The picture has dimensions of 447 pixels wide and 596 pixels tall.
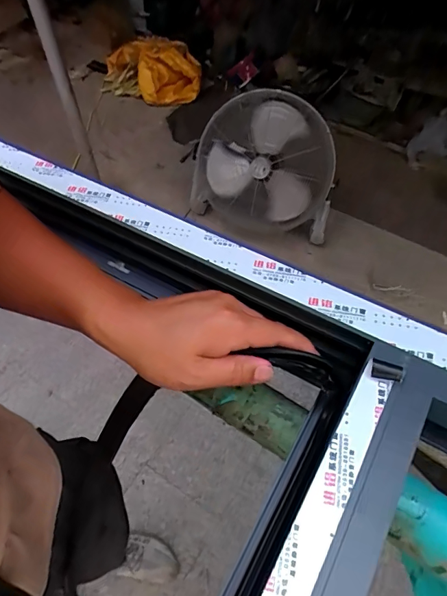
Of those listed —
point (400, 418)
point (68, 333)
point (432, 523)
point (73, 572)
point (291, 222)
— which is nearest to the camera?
point (400, 418)

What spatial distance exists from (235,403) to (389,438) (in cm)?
14.0

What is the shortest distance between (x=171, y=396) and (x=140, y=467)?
0.245m

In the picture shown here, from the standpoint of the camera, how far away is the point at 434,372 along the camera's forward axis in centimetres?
32.2

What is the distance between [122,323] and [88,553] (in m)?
0.470

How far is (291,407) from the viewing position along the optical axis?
15.08 inches

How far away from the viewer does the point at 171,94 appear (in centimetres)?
238.5

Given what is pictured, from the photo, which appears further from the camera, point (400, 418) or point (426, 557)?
point (426, 557)

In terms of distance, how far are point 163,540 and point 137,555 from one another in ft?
0.266

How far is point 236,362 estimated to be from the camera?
347 mm

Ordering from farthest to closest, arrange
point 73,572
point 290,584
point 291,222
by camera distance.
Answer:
point 291,222, point 73,572, point 290,584

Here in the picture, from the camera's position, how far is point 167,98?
2.392 m

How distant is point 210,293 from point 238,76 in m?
2.381

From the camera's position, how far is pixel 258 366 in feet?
1.150

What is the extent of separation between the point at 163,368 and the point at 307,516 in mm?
150

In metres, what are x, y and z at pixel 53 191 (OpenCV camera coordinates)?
(-0.176, -0.110, 0.439)

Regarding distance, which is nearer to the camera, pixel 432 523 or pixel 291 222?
pixel 432 523

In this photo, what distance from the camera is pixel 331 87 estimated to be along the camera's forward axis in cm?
190.3

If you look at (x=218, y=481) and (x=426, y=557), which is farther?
(x=218, y=481)

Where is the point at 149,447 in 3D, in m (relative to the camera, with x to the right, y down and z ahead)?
(-0.245, 0.493, 1.396)

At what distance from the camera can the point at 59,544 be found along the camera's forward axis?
60.0cm

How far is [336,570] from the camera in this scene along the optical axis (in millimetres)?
244

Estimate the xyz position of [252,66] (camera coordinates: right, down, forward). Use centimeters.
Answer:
(15.7, -124.7, 227.9)
